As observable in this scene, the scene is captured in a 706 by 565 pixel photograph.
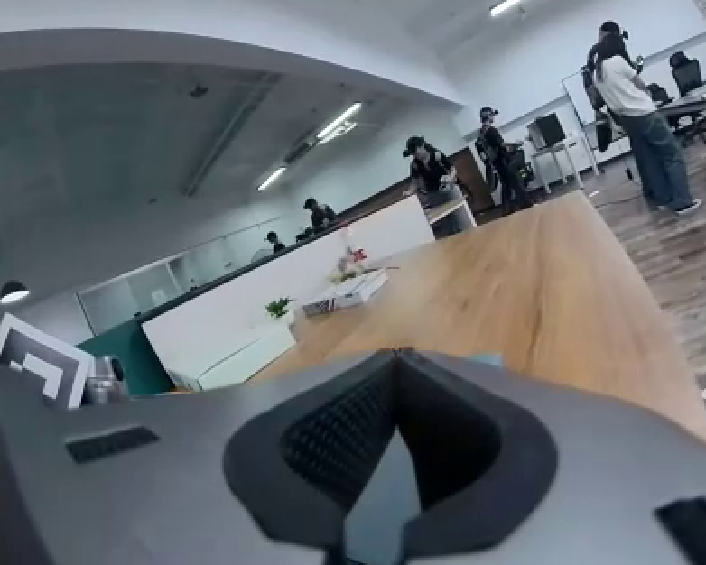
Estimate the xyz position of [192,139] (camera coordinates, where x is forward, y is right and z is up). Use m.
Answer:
(3.624, -2.569, 2.041)

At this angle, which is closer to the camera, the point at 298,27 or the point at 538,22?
the point at 298,27

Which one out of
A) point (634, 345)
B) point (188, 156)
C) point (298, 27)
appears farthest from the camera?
point (188, 156)

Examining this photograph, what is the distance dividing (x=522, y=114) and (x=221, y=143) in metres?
5.123

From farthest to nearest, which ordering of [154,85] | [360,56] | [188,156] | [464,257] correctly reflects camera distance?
[188,156], [154,85], [360,56], [464,257]

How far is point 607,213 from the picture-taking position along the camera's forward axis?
74.56 inches

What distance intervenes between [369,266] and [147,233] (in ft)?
16.661

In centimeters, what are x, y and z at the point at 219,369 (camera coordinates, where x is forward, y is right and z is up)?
(55.4, -27.1, -18.2)

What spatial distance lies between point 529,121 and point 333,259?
14.733ft

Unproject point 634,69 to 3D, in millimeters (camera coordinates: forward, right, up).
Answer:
(926, 2010, 1420)

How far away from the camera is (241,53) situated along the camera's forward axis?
3.914 ft

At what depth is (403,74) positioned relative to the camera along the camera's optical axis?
242.3 centimetres

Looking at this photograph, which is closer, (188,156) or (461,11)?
(461,11)

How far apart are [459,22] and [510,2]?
983 millimetres

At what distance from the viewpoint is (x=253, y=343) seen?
621 millimetres

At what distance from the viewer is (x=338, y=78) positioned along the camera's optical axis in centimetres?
186.6

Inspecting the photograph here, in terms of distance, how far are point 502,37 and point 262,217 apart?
575.1cm

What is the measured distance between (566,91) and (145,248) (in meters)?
7.700

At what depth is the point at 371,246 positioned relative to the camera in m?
1.408

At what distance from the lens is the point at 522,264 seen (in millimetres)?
459

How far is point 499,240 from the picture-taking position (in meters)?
0.655

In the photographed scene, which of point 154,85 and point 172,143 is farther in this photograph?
point 172,143

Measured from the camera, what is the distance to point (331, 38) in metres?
1.650
